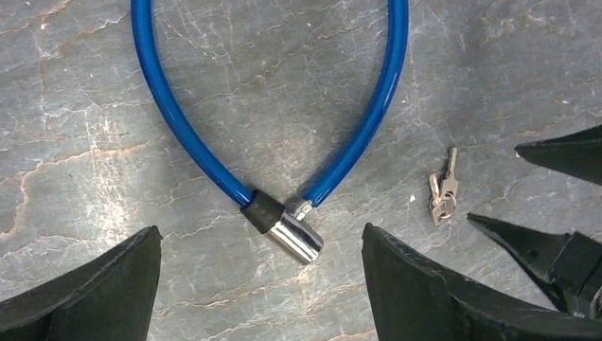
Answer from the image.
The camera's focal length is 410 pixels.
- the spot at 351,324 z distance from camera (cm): 32
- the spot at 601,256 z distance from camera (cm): 16
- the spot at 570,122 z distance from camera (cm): 35
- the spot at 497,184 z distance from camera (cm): 34
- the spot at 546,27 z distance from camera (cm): 33
